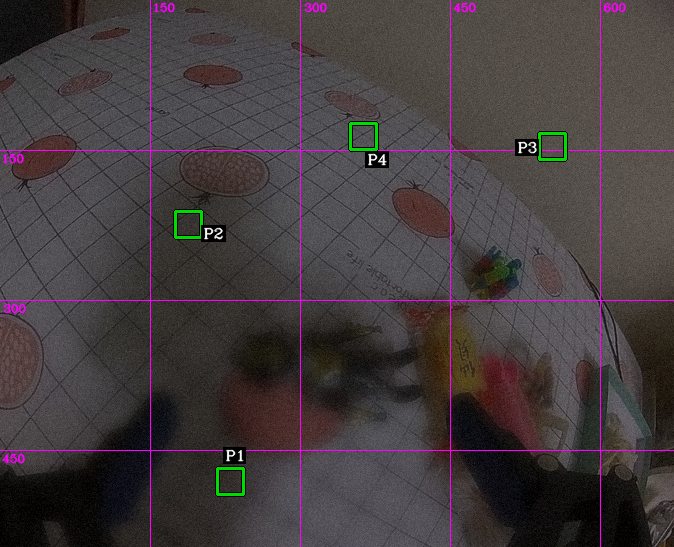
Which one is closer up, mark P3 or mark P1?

mark P1

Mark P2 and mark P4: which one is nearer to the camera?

mark P2

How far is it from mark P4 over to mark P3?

0.324 m

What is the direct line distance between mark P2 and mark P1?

0.162 m

